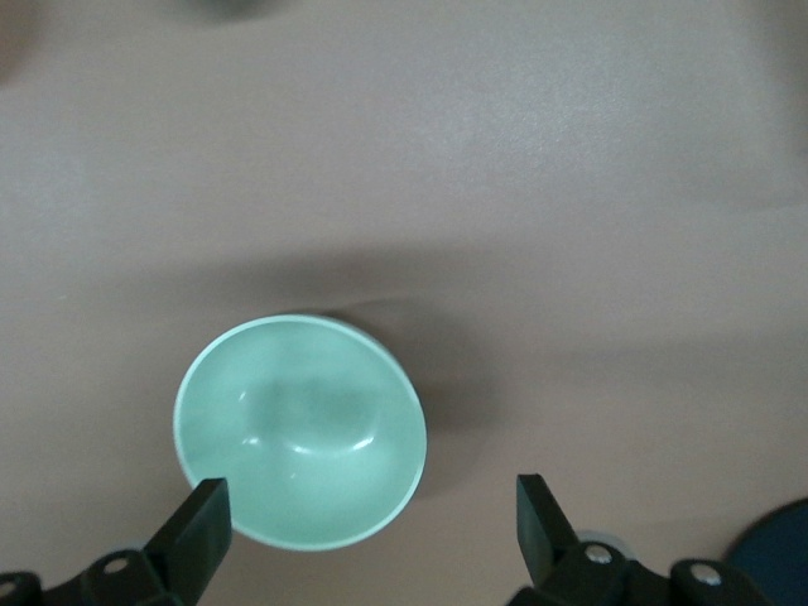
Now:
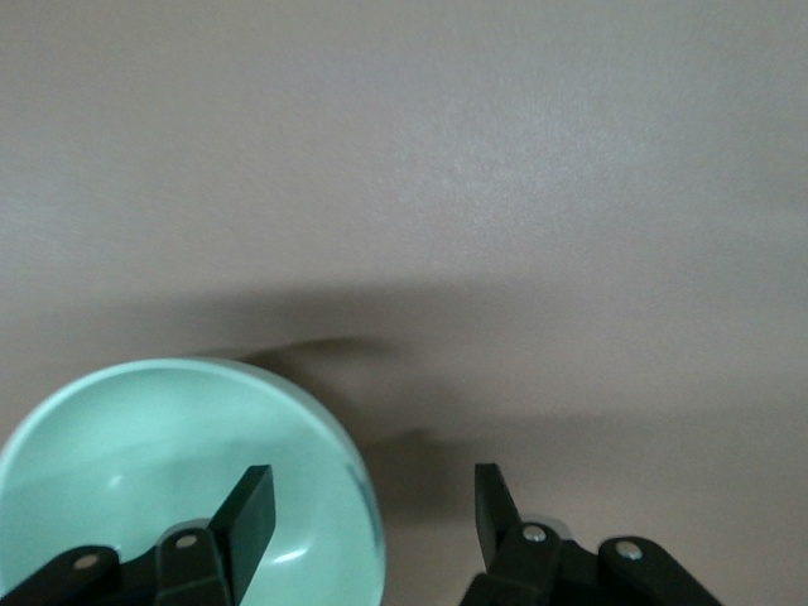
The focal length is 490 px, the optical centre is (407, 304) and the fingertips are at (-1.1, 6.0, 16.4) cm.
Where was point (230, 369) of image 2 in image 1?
[328, 321]
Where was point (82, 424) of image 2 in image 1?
[224, 365]
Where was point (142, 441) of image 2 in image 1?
[267, 375]
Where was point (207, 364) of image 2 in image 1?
[307, 317]
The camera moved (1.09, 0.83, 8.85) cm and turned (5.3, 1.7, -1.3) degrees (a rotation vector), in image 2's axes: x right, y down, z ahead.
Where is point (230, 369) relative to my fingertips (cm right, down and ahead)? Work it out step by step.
In image 1: (328, 321)
Lens distortion: small
With the camera's turn undone = (328, 321) rotated by (-5.3, -1.7, 1.3) degrees = (311, 365)
Shift in x = 311 - 230 = 81 px
Pixels from centre = 311 - 407 = -96 px
Depth = (focal length · move right - pixels from centre · move ahead) / shift = (490 · 1.09 - (-96) · 8.85) / 81 = (534.1 - (-849.6)) / 81 = 1383.7 / 81 = 17.1 cm
Right of the camera = (x - centre x) · depth / focal length = (230 - 407) · 17.1 / 490 = -6.2 cm
Down from the camera = (y - centre y) · depth / focal length = (369 - 304) · 17.1 / 490 = 2.3 cm
Offset = (right, down, depth) - fingertips = (-6.2, 2.3, 17.1) - (-1.1, 6.0, 16.4) = (-5.1, -3.7, 0.7) cm
Between the fingers? no
